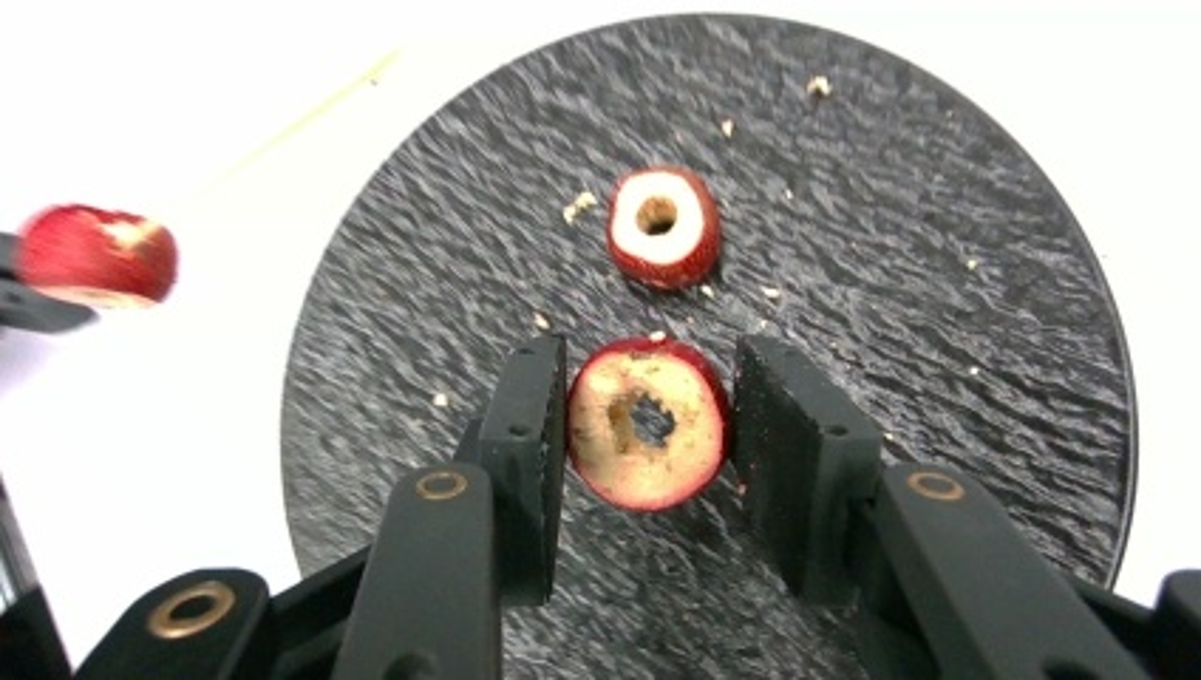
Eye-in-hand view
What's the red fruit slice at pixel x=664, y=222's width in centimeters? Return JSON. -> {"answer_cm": 2.8}
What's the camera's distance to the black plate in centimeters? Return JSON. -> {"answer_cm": 15.2}
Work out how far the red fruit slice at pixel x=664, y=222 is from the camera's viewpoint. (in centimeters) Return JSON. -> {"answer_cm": 16.1}
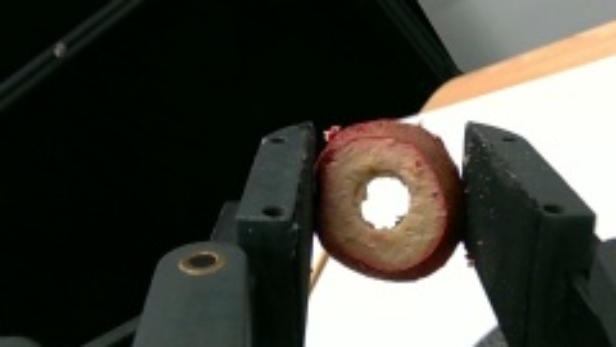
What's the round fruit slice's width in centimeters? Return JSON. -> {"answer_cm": 2.3}
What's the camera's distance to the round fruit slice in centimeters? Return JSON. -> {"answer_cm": 8.6}
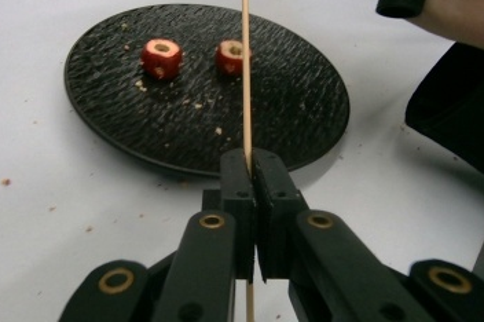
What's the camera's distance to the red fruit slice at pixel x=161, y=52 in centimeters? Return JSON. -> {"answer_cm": 21.5}
